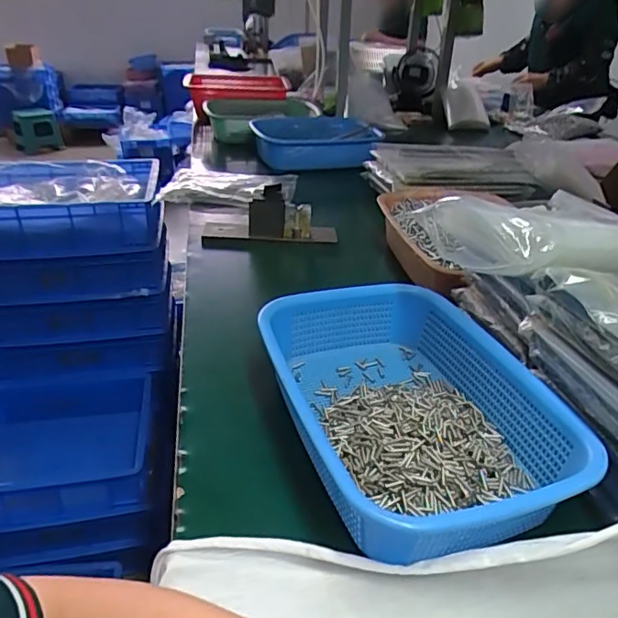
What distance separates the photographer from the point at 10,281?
3.452 feet

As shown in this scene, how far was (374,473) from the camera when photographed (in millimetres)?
414

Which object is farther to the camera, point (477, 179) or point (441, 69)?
point (441, 69)

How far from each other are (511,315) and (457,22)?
115.2 cm

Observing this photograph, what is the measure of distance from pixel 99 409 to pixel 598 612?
3.607 ft

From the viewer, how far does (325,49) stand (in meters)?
1.580

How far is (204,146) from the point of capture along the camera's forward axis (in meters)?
1.398

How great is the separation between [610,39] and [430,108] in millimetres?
644

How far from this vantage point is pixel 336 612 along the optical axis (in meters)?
0.335

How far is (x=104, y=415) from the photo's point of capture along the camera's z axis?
121.2 cm

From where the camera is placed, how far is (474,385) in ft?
1.664

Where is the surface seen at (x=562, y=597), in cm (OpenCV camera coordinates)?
(16.6, 18.8, 34.1)

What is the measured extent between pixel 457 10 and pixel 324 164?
612mm

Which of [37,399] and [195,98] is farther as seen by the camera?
[195,98]

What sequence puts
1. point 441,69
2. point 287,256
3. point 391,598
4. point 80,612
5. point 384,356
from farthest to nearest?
1. point 441,69
2. point 287,256
3. point 384,356
4. point 391,598
5. point 80,612

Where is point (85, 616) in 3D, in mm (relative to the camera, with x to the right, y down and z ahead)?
(-118, 163, 276)

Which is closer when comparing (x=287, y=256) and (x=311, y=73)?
(x=287, y=256)

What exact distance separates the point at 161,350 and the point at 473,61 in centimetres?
166.2

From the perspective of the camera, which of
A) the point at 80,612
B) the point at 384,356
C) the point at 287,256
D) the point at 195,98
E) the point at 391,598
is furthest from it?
the point at 195,98

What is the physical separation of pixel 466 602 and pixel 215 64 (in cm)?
281.1

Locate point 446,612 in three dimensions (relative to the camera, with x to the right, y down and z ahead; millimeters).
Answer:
(88, 195, 336)

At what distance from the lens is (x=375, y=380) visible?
1.751 feet

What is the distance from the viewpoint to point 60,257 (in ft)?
3.423
